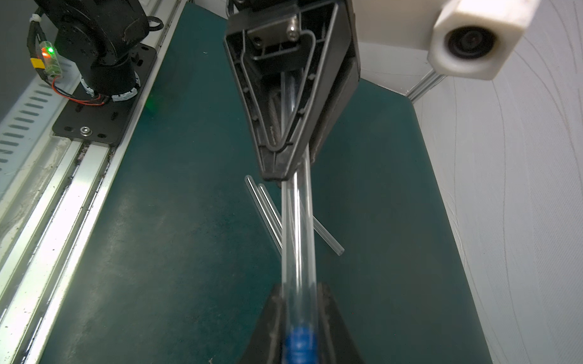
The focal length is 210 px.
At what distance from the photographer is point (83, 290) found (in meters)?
0.252

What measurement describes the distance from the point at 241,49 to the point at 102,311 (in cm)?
30.6

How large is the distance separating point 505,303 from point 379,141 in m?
0.427

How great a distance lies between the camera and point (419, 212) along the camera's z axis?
540 mm

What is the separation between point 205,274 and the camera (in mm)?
304

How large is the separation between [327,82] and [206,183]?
29.4 cm

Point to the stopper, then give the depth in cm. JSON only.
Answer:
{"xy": [300, 343], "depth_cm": 7.8}

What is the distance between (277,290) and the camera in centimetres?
8.8

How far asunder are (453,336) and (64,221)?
0.674 m

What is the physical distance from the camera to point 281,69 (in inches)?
4.90

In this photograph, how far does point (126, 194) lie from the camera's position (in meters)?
0.304

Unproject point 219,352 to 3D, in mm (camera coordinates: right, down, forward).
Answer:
(-91, 201, 277)

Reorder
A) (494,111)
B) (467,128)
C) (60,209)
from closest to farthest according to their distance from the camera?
(60,209) → (494,111) → (467,128)

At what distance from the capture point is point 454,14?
0.095 meters

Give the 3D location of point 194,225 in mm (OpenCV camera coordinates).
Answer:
(-144, 60, 322)

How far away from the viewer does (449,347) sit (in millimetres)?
416

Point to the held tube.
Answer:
(296, 236)

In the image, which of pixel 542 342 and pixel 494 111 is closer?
pixel 542 342
